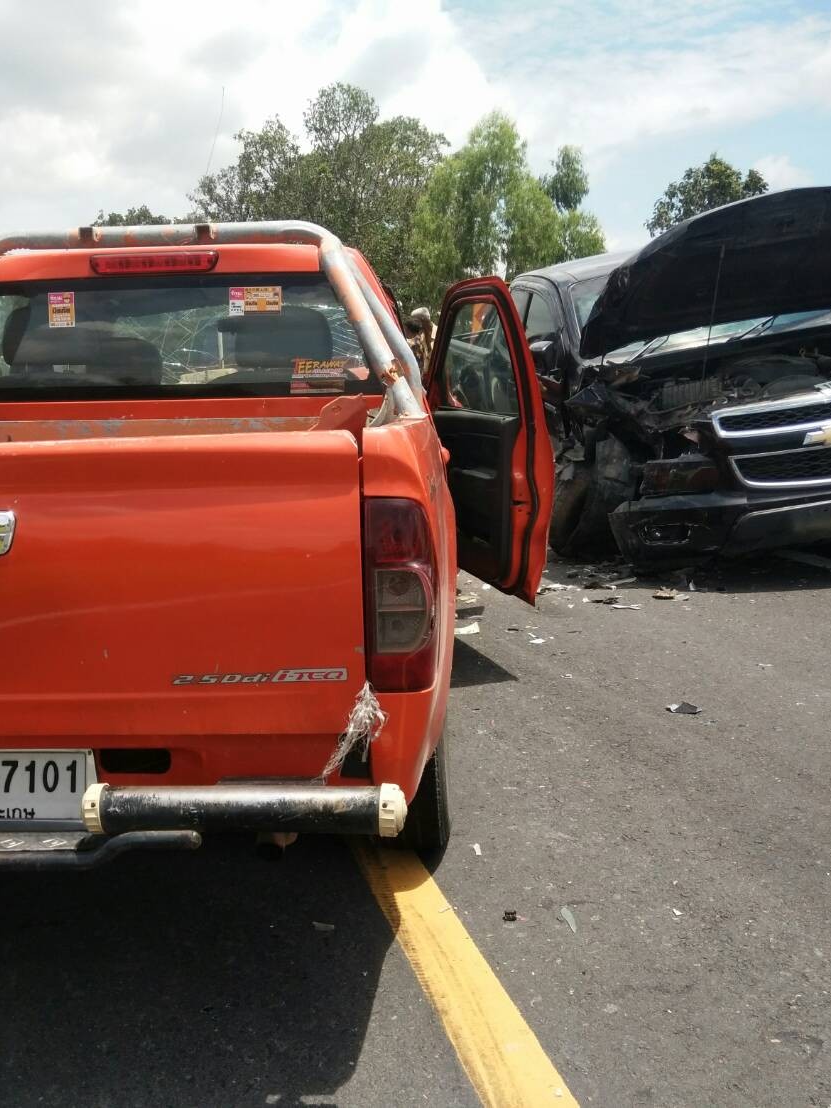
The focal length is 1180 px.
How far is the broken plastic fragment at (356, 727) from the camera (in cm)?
258.2
